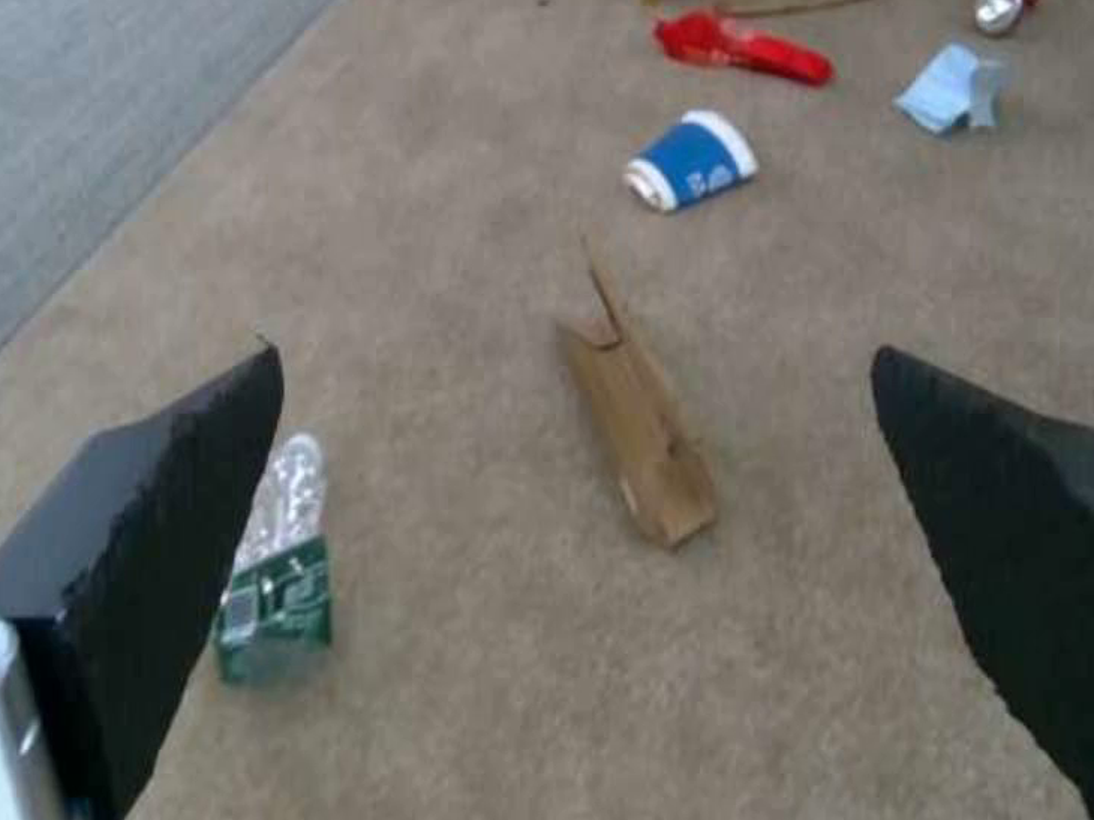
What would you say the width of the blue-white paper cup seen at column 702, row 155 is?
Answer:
About 8.0 centimetres
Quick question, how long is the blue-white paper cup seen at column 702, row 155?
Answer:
About 12.3 centimetres
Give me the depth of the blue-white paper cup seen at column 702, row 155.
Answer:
About 76.8 centimetres
